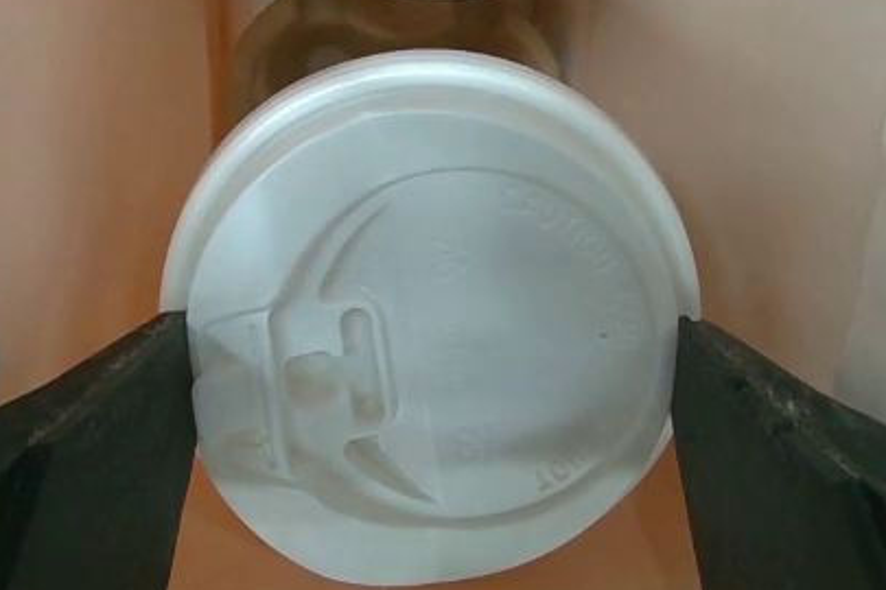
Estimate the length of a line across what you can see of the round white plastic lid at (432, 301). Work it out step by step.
Real span ≈ 8.5 cm
Endpoints: (373, 59), (499, 569)
Apparent span = √((499 - 373)² + (569 - 59)²) = 525 px
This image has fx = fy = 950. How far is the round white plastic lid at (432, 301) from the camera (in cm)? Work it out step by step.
Depth = focal length · real span / apparent span = 950 · 8.5 / 525 = 15.4 cm
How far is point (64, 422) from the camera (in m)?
0.097
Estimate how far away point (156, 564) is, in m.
0.124
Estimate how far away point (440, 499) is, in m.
0.153
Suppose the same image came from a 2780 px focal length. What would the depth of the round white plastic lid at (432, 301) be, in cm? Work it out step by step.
Depth = focal length · real span / apparent span = 2780 · 8.5 / 525 = 45.0 cm
